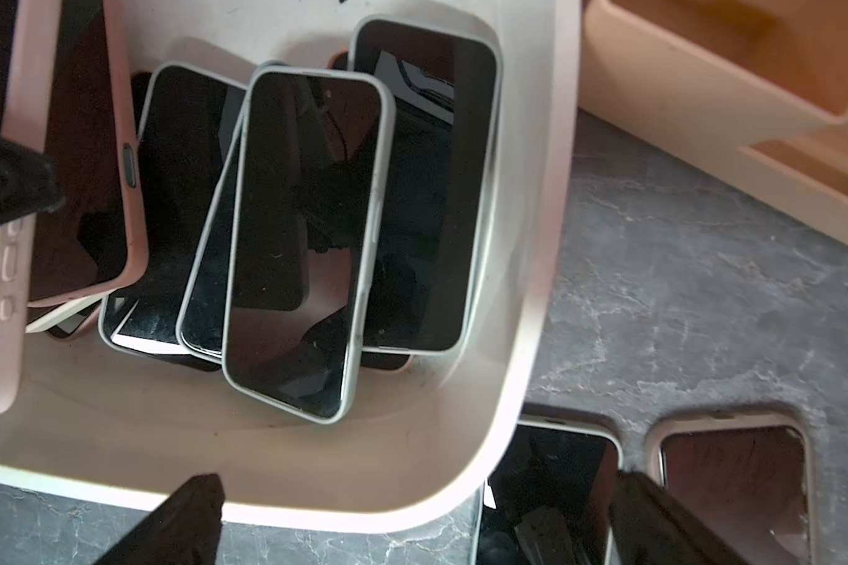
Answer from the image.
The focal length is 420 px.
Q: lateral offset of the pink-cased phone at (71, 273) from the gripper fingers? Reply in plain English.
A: Compared with the fingertips, the pink-cased phone at (71, 273) sits off to the side by 169 millimetres left.
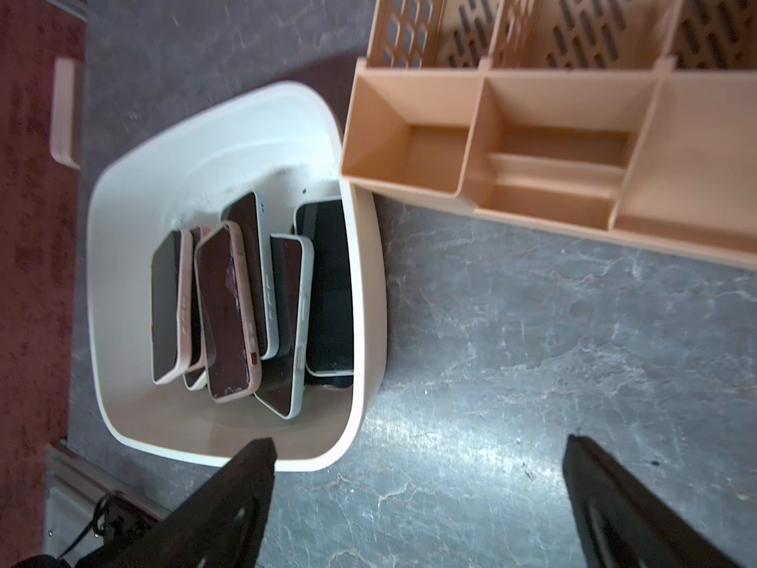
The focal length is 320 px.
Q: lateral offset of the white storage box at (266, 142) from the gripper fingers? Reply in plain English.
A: Compared with the fingertips, the white storage box at (266, 142) sits off to the side by 153 millimetres left.
